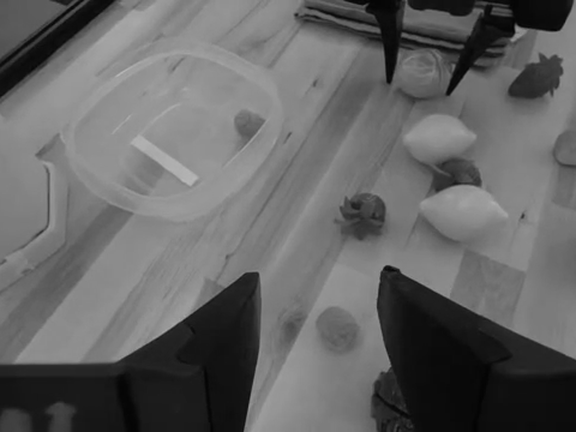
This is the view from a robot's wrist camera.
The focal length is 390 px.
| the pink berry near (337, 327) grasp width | 3.0 cm |
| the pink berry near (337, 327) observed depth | 26.4 cm |
